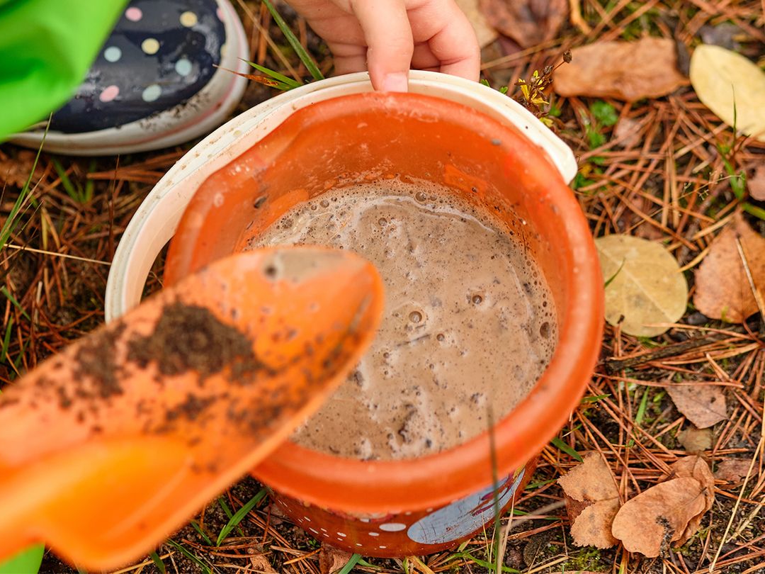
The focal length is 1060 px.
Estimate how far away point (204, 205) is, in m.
0.39
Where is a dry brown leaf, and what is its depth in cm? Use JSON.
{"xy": [621, 71], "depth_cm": 51.0}
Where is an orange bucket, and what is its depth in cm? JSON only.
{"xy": [479, 178], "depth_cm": 41.2}
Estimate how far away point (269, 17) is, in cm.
53.6
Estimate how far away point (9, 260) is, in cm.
49.9
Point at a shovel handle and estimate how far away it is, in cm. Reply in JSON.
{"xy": [18, 509], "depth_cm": 31.9}
